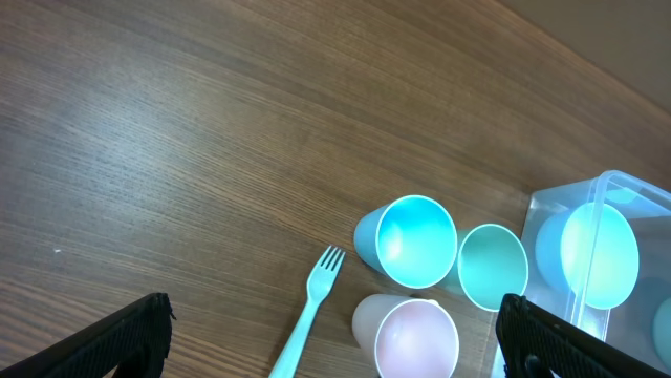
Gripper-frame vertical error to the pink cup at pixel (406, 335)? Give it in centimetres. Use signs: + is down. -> +16.9
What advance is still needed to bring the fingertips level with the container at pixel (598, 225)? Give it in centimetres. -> 20.6
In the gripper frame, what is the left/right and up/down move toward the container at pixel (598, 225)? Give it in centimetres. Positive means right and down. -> +25.2, +10.1
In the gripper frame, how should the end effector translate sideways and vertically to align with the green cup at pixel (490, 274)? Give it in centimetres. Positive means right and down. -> +15.1, +14.9
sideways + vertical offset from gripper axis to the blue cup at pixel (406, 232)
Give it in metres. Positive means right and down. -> +0.072, +0.122
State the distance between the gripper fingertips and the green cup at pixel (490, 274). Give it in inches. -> 11.3
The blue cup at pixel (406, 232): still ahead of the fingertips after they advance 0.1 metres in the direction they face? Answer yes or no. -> yes
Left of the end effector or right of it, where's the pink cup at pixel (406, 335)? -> right
